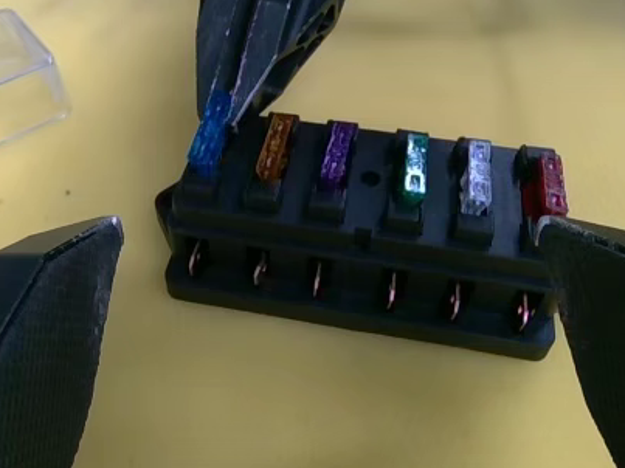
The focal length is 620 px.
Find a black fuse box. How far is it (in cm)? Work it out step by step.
Location: (355, 259)
Opposite edges: (348, 327), (372, 130)
Apparent size = √((372 − 348)² + (327 − 130)²) = 198 px
True size ≈ 4.9 cm
Depth = focal length × true size / apparent size = 620 × 4.9 / 198 = 15.3 cm
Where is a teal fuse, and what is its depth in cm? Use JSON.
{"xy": [411, 192], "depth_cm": 13.8}
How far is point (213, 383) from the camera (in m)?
0.14
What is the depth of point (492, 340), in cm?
14.5
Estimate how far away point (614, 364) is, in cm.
8.0
